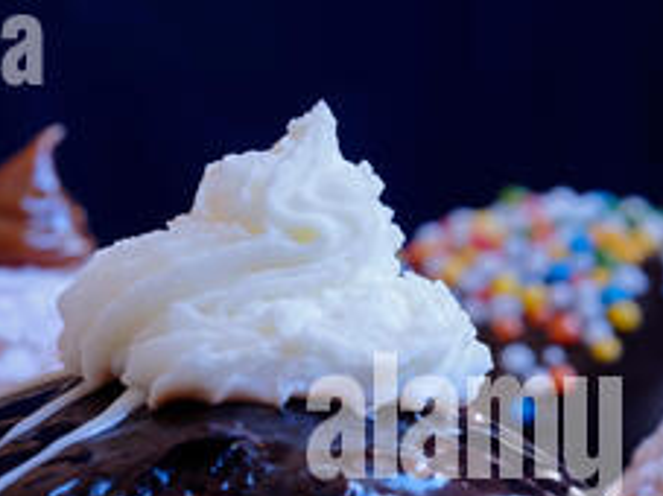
farther one between the whipped cream swirl and the donut at 617,293 ... The donut.
pixel 258,27 distance from viewpoint ... 36.5 centimeters.
which farther pixel 97,42 vs pixel 351,290 ... Pixel 97,42.
